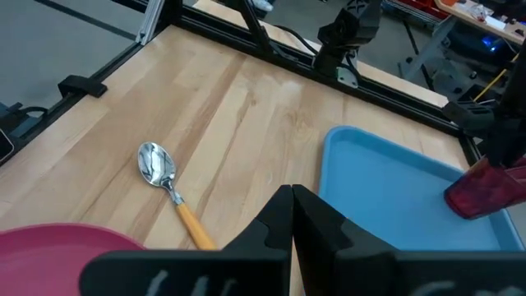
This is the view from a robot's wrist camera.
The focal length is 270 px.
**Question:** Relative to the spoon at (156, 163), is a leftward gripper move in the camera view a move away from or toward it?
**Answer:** Toward.

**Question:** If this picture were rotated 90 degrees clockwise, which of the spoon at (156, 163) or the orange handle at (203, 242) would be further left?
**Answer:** The orange handle.

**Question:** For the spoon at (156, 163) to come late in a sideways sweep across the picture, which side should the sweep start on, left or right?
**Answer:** Right.

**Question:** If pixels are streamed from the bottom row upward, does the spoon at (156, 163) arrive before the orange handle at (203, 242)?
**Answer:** No.

